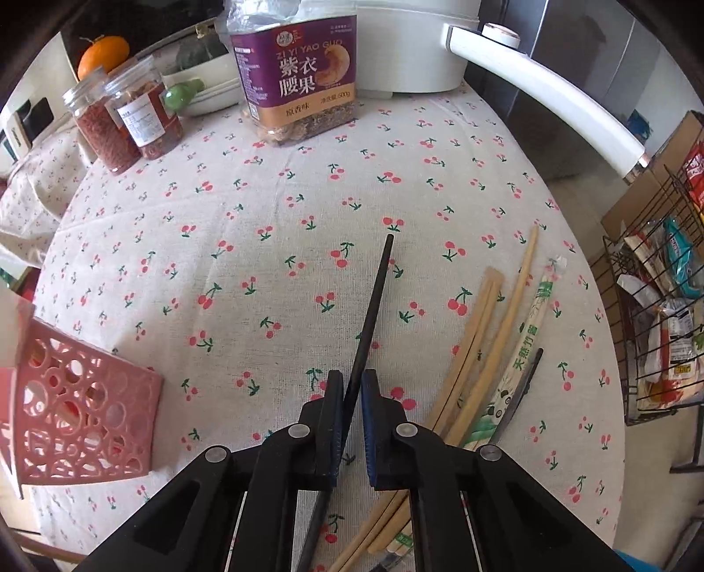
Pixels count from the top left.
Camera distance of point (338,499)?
11 cm.
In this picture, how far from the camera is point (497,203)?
18 cm.
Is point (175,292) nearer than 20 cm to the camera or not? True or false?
True.
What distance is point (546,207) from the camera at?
18 cm.
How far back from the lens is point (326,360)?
14 cm.
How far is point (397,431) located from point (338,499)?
7 cm.
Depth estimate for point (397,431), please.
8 cm.
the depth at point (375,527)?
10 cm.
